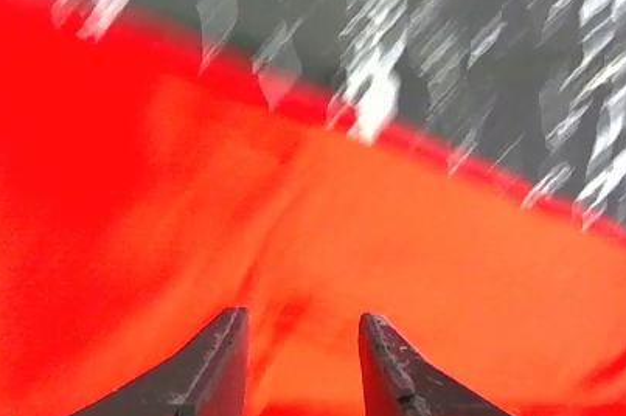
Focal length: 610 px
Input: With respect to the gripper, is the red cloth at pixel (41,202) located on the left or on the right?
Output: left
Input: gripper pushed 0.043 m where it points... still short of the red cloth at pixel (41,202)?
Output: Yes.
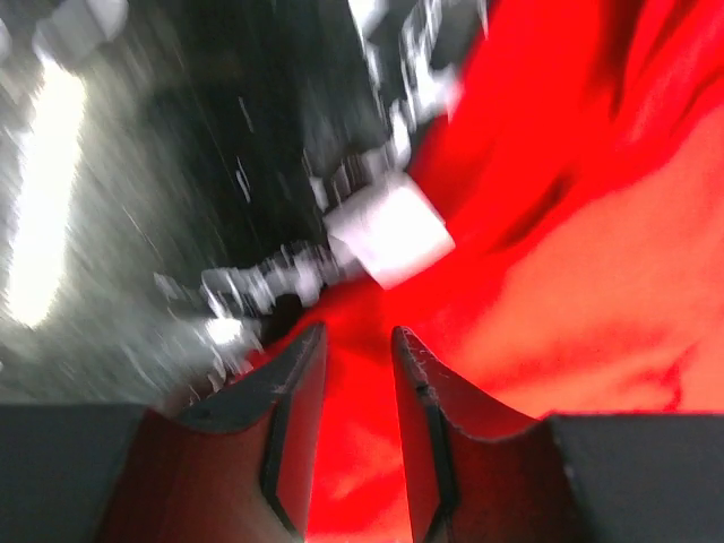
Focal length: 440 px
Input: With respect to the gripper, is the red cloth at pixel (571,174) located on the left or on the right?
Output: right
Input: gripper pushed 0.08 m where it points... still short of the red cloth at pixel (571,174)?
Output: No.
